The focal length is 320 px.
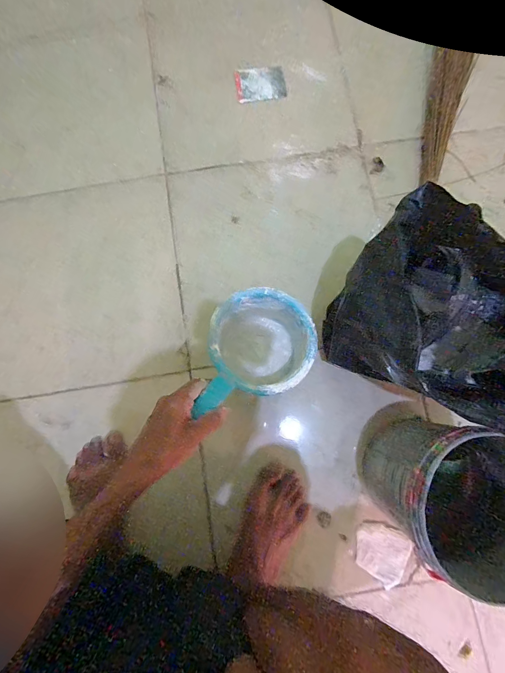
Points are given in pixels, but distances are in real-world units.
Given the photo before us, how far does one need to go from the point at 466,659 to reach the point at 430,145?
0.902 metres

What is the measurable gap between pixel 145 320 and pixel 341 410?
40.5 cm

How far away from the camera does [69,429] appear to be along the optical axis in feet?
1.931

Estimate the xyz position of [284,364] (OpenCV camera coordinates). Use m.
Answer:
(0.052, 0.045, 0.512)

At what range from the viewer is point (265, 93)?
0.677m

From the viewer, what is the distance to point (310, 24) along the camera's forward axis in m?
0.713

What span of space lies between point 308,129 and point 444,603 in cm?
91.0

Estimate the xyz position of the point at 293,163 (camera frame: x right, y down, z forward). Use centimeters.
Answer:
(8.4, -35.2, 65.0)

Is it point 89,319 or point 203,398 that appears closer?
point 203,398

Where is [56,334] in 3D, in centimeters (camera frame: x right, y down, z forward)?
(-38.6, -0.4, 62.5)

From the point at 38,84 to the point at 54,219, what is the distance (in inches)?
16.88

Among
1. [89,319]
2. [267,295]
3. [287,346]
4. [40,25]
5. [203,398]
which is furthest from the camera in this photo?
[40,25]

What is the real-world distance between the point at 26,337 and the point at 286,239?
0.551 metres

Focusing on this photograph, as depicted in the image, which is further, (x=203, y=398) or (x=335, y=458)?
(x=335, y=458)

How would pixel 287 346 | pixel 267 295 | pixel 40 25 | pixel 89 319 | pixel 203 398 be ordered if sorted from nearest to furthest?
pixel 203 398
pixel 267 295
pixel 287 346
pixel 89 319
pixel 40 25

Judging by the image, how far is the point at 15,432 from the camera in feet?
1.909

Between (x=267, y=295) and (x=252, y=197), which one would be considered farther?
(x=252, y=197)

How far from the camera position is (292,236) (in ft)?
2.130

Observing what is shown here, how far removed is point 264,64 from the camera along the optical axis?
69.3 cm

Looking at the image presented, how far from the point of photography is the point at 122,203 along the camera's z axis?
66.2 centimetres

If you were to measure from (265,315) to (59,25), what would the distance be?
4.061 feet

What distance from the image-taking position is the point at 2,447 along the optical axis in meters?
0.570

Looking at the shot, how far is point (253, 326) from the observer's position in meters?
0.520
